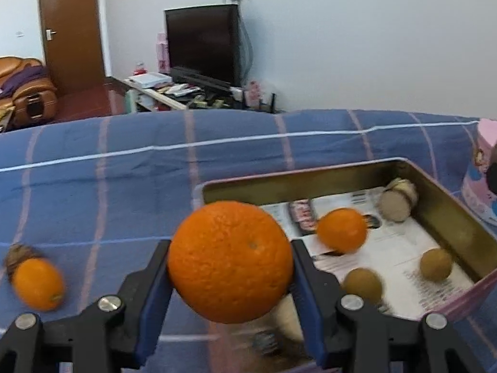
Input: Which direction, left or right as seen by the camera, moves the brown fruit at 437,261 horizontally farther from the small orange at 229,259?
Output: right
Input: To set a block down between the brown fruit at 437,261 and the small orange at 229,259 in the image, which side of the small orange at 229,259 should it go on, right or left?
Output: right
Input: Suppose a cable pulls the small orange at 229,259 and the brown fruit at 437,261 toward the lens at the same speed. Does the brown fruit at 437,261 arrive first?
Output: no
